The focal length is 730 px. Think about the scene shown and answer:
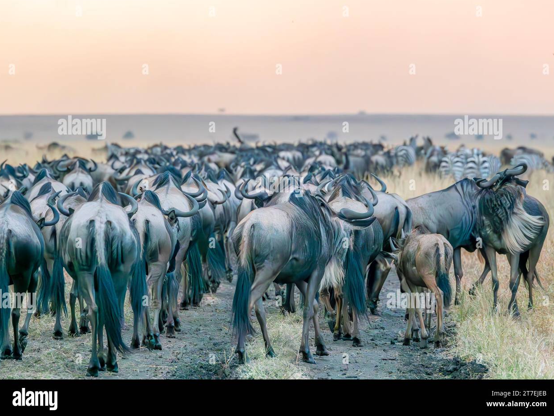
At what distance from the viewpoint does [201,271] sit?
29.4 feet

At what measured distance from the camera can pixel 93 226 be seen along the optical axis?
5.95m

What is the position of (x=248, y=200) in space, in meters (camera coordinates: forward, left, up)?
(9.91, 0.39, 0.10)

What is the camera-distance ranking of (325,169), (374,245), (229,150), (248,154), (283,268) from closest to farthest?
(283,268), (374,245), (325,169), (248,154), (229,150)

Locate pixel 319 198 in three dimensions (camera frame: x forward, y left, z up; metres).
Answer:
(6.93, -0.40, 0.09)

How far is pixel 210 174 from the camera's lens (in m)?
11.2

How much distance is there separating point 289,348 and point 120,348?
1707 millimetres

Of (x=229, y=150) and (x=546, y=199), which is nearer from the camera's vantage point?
(x=546, y=199)

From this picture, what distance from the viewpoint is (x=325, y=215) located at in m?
6.90

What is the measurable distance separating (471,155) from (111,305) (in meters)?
17.9

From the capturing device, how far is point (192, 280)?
9076mm

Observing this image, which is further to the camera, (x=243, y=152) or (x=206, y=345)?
(x=243, y=152)

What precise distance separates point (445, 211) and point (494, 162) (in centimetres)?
1384

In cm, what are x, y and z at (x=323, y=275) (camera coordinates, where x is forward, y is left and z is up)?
(686, -44, -63)

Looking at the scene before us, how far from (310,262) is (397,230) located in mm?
2260

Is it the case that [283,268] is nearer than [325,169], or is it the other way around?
[283,268]

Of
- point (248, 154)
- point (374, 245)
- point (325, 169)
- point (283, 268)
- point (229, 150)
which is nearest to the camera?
point (283, 268)

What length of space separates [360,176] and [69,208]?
608 inches

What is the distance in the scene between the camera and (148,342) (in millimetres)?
7097

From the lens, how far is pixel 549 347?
6858mm

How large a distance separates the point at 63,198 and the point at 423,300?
3737 mm

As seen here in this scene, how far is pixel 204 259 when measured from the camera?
9552 mm

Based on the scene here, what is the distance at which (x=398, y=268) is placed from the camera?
24.4ft
